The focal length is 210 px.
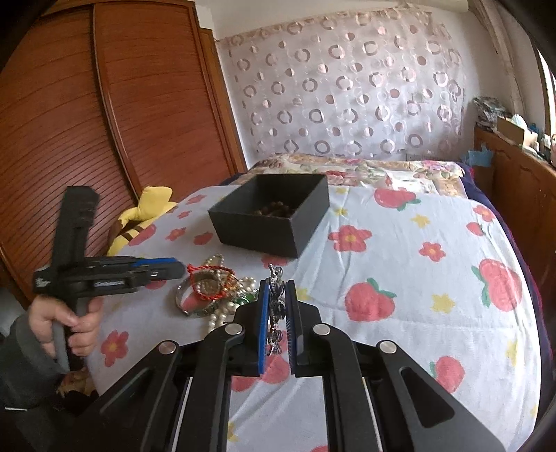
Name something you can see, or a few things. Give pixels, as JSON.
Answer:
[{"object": "metal chain", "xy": [276, 306]}]

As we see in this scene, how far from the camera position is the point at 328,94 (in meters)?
1.63

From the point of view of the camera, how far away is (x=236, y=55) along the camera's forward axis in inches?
64.33

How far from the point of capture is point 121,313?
0.23m

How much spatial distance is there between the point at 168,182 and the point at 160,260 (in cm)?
88.7

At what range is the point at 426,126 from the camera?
4.584ft

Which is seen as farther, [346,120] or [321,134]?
[321,134]

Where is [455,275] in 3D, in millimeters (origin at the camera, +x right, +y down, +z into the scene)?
(193, 45, 168)

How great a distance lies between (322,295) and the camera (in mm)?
202

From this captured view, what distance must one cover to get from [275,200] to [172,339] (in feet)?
0.87

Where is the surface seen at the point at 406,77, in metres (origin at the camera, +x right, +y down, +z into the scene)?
(1.113, -1.353, 1.218)

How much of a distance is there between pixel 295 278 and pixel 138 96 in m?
1.06

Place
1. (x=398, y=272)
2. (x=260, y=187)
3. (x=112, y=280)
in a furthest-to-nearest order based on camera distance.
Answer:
(x=260, y=187) > (x=398, y=272) > (x=112, y=280)

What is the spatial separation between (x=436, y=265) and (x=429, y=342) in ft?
0.32

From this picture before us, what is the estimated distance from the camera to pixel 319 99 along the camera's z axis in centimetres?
169.2

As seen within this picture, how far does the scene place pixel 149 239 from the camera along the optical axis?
383mm

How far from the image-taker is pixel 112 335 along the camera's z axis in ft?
0.63

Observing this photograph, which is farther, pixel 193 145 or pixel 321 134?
pixel 321 134
